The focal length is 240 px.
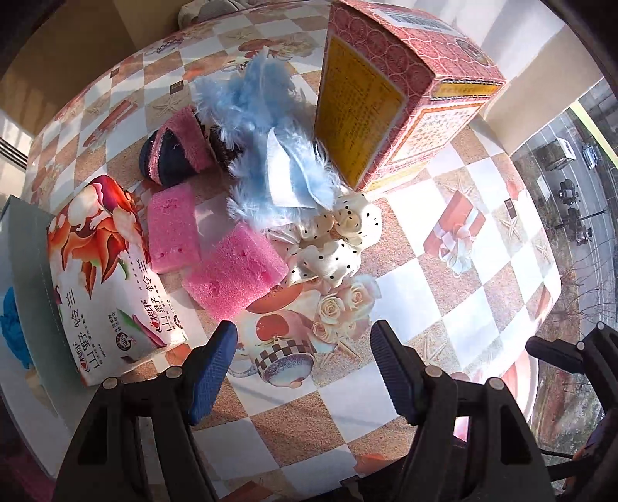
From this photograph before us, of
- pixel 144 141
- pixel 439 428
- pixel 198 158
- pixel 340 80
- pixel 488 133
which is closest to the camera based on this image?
pixel 439 428

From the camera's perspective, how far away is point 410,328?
18.9cm

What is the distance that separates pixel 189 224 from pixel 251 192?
2.79 inches

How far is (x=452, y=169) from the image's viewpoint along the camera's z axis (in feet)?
0.71

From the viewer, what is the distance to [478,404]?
2.19 inches

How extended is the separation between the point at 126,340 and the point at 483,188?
1.220 feet

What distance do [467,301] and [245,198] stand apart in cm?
22.0

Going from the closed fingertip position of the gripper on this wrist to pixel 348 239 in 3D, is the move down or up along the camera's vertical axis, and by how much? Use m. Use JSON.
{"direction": "up", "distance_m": 0.051}

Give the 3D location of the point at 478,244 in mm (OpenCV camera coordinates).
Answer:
(188, -21, 205)

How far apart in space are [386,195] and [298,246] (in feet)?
0.33

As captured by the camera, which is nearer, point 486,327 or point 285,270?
point 285,270

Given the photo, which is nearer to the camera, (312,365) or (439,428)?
(439,428)

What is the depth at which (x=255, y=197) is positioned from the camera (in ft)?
0.44

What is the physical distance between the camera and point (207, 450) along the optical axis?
0.16m

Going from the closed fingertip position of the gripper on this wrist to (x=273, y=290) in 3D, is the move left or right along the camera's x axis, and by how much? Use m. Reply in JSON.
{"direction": "left", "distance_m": 0.024}

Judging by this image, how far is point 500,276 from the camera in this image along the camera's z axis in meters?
0.20

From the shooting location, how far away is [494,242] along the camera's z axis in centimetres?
20.6

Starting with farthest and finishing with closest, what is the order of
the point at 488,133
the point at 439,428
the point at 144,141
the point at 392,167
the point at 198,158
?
the point at 488,133
the point at 144,141
the point at 198,158
the point at 392,167
the point at 439,428

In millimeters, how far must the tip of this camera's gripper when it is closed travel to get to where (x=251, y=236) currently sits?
62

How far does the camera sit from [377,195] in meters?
0.20

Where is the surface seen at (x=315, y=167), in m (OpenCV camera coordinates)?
(0.007, -0.057, 0.134)

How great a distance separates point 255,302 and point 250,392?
7.8 centimetres

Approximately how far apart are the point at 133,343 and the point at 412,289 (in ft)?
0.72

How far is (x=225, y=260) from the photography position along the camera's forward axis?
0.15 m

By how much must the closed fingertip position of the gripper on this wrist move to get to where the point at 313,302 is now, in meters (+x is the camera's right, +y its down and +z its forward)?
(0.008, -0.004, 0.058)

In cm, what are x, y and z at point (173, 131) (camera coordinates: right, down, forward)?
(-11.3, -11.5, 16.1)
